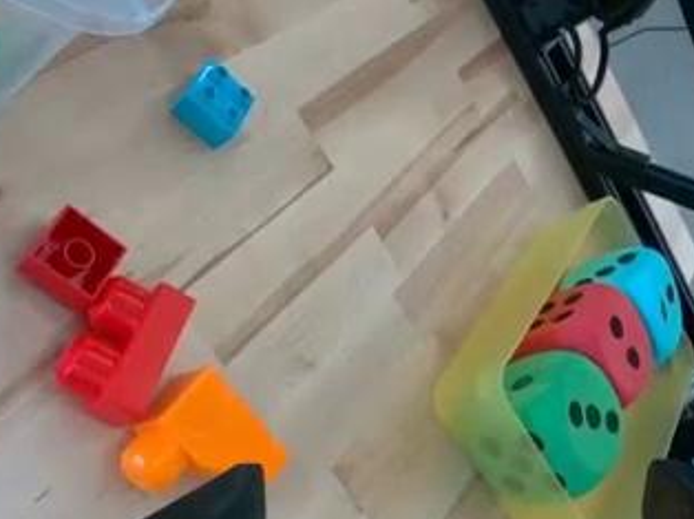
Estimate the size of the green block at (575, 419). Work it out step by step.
Real span: about 9.1 cm
Opposite edges: (537, 354), (607, 472)
Span in the image = sqrt((607 - 537)^2 + (472 - 354)^2) = 137 px
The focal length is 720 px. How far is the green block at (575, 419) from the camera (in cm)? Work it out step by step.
Depth = focal length * real span / span in the image = 720 * 9.1 / 137 = 47.8 cm
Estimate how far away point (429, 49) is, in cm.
56.1
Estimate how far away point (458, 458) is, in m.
0.500
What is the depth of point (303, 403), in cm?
41.4
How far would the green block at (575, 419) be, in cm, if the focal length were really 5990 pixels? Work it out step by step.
Depth = focal length * real span / span in the image = 5990 * 9.1 / 137 = 397.9 cm
